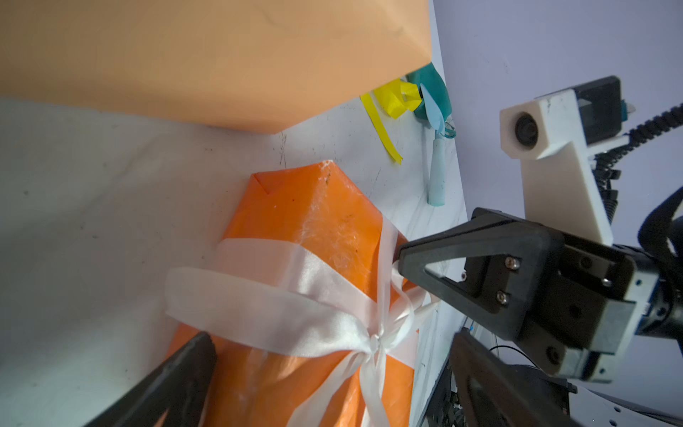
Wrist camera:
### Left or right in the image: which way should the white ribbon at (x=278, y=307) be moved to line up with the gripper?
right

### quick one: does the white ribbon at (x=278, y=307) move right or left to get to the yellow ribbon at (x=390, y=94)?
right

### Picture-wise, is the white ribbon at (x=278, y=307) up or down from the yellow ribbon at (x=390, y=94)?
down

